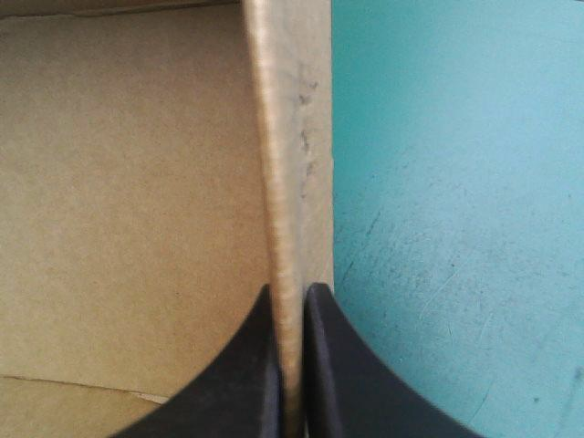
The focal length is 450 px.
I need to know which of pixel x=89, y=152 and pixel x=220, y=356 is farther from the camera. pixel x=89, y=152
Where along the depth axis is pixel x=547, y=46, counting from the camera? 18.0 inches
Please tell me the depth of pixel x=145, y=49 as seen from the camera. 6.9 inches
Which is at less depth: pixel x=408, y=36 or pixel x=429, y=282? pixel x=429, y=282
For the log: distance between pixel x=220, y=356 and pixel x=408, y=36? 19.2 inches
Give me the depth of pixel x=404, y=368. 15.0 inches
What's the as-the-crow-flies distance from pixel x=145, y=49 to pixel x=404, y=368? 12.8 inches
